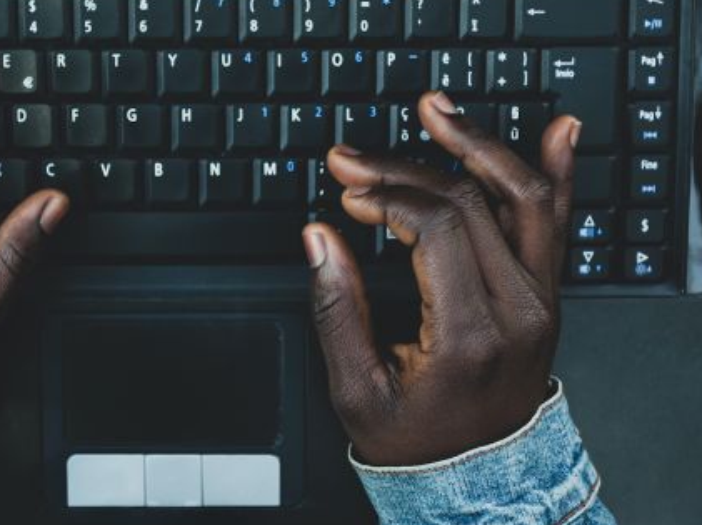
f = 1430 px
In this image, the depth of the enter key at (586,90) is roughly 0.509 m.
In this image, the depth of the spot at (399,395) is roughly 0.482 m.
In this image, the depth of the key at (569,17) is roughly 0.507 m.
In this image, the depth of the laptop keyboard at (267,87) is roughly 0.510 m.
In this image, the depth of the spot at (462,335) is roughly 0.477 m.
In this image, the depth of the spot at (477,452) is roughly 0.481 m.
